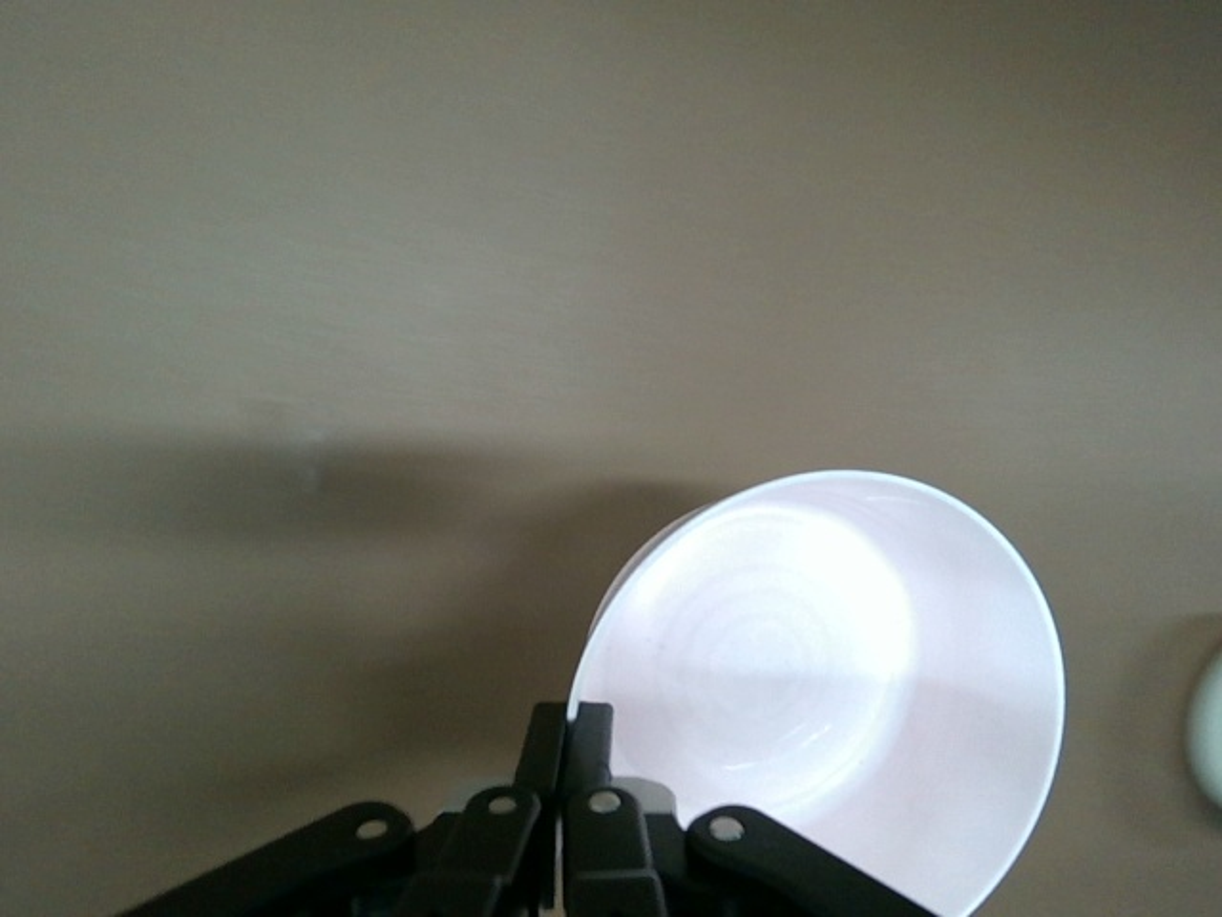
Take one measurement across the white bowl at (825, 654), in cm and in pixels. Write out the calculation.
Physical span ~ 11.3 cm
Edge pixels: (611, 586), (1059, 744)
Apparent span = sqrt((1059 - 611)**2 + (744 - 586)**2) = 475 px
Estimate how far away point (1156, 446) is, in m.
0.332
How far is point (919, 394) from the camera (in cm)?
29.4
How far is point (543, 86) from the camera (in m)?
0.240
